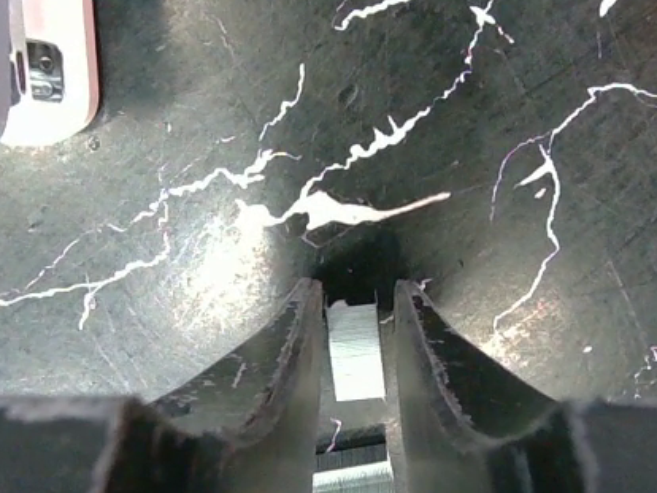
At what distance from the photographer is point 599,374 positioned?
0.159 metres

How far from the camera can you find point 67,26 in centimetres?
12.8

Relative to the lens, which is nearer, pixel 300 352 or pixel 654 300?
pixel 300 352

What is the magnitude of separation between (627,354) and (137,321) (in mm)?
125

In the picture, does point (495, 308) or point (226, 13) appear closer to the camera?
point (226, 13)

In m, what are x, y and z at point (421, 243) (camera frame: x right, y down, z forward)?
(0.022, -0.001, 0.148)

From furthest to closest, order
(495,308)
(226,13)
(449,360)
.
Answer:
(495,308)
(226,13)
(449,360)

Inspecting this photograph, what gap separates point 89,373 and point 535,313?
11.4 cm

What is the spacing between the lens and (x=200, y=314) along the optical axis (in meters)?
0.157

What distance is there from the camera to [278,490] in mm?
72

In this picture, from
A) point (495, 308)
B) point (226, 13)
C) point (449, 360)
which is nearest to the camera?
point (449, 360)

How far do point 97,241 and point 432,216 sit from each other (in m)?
0.080

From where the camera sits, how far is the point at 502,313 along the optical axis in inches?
6.06

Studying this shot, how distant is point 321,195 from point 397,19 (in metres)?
0.043

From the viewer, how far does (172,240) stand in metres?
0.151

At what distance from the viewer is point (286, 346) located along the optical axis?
102mm

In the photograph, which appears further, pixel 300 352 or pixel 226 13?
pixel 226 13

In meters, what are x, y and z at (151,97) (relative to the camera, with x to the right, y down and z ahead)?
(-0.039, -0.033, 0.140)

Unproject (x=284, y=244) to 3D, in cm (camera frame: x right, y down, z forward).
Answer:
(-1.0, 0.0, 15.0)

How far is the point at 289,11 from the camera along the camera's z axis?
13.2 centimetres

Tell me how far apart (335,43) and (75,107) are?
2.24 inches

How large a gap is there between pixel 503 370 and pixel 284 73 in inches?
3.17

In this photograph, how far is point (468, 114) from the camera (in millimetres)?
138
